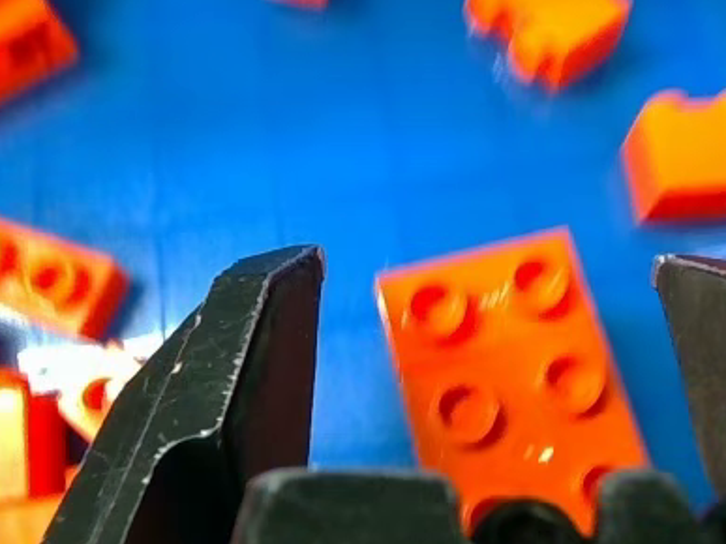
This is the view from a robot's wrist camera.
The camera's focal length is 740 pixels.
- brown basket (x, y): Not in view.
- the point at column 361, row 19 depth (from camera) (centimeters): 16.0
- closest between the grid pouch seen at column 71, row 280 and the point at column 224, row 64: Not visible.
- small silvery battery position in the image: Can't see any small silvery battery.
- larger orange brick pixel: column 505, row 368
